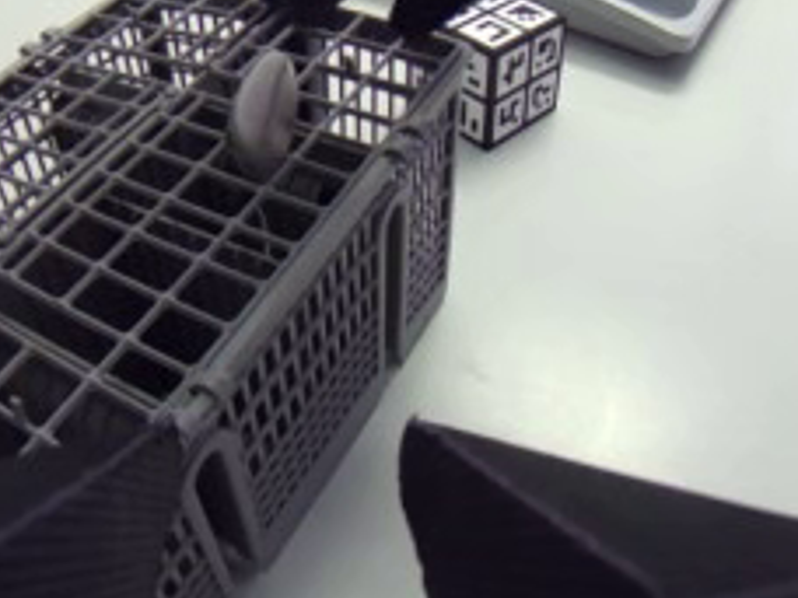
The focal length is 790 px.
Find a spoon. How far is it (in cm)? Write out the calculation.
Position in the image: (264, 92)
Endpoints: (249, 168), (279, 49)
Apparent size = sqrt((279 - 249)^2 + (168 - 49)^2) = 123 px
Physical size ≈ 3.2 cm
Depth = focal length * physical size / apparent size = 790 * 3.2 / 123 = 20.6 cm
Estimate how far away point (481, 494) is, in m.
0.08
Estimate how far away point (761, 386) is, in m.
0.28
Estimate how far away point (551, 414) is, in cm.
28.6
